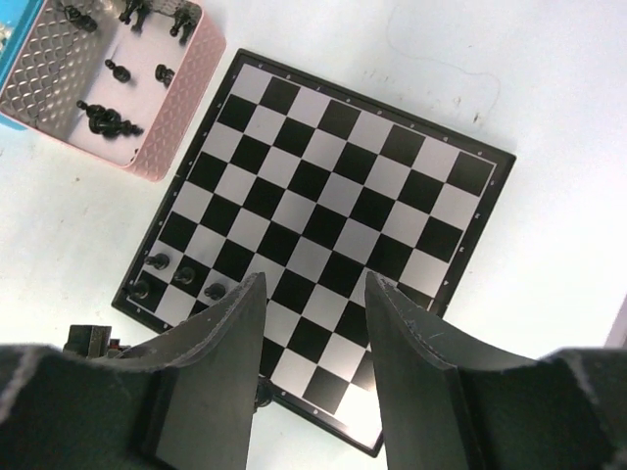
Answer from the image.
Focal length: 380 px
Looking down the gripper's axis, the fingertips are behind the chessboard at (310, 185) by 6.9 inches.
